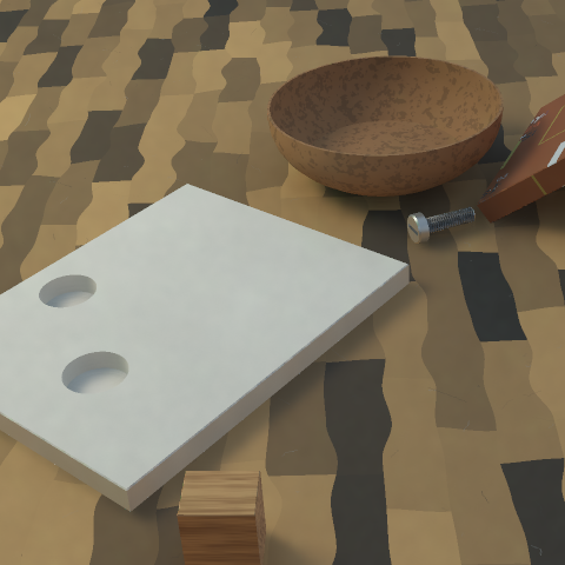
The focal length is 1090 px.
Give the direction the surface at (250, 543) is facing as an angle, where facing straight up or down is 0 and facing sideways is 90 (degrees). 90
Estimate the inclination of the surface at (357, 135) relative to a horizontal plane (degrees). 0
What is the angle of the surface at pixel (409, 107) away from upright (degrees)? 47
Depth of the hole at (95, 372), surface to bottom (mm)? 9
